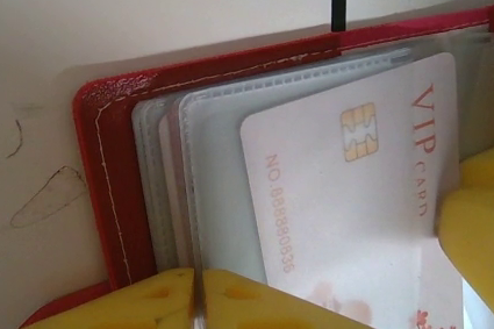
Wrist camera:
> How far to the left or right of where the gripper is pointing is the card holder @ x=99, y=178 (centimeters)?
It's 1.8 centimeters to the left.
